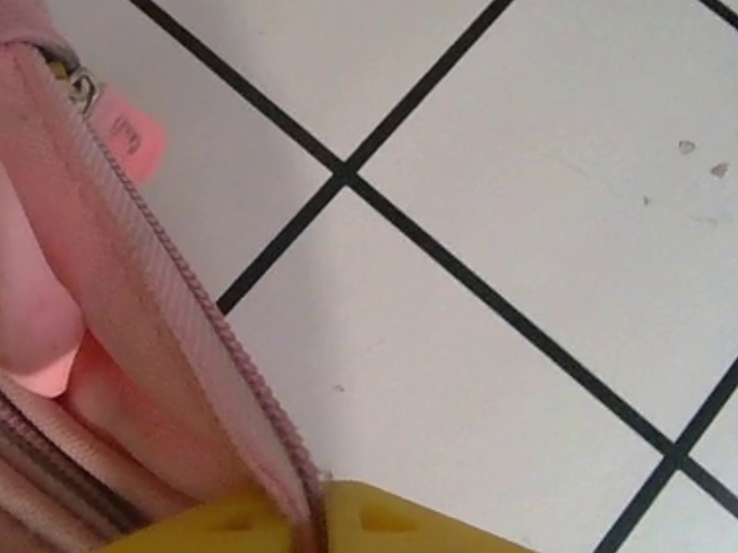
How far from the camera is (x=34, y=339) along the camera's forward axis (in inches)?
4.37

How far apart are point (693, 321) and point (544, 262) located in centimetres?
3.8

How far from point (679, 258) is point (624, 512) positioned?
61 millimetres

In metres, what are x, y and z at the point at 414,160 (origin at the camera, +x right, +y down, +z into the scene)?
(0.011, -0.028, 0.190)

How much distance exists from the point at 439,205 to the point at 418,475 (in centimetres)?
6.3

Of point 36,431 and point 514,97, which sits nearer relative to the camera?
point 36,431

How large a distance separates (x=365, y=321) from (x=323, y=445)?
30mm

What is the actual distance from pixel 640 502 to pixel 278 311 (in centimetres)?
9.2

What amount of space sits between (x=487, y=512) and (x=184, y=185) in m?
0.10

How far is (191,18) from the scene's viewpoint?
0.19m

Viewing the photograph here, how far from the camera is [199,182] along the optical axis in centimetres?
18.3

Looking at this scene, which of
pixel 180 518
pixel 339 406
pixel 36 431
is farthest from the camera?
pixel 339 406

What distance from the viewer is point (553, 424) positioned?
0.18m

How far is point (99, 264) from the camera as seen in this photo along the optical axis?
105 mm

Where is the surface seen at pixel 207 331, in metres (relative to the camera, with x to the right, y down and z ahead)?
(-0.021, 0.007, 0.098)

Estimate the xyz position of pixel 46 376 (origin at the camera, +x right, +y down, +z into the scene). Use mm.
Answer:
(-49, 15, 116)

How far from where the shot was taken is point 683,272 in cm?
19.4

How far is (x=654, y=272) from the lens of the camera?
0.635ft

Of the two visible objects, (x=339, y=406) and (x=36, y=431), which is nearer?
(x=36, y=431)

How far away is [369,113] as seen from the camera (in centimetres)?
19.1

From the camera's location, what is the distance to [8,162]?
0.358ft

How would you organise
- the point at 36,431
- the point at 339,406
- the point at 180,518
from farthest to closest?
the point at 339,406
the point at 36,431
the point at 180,518
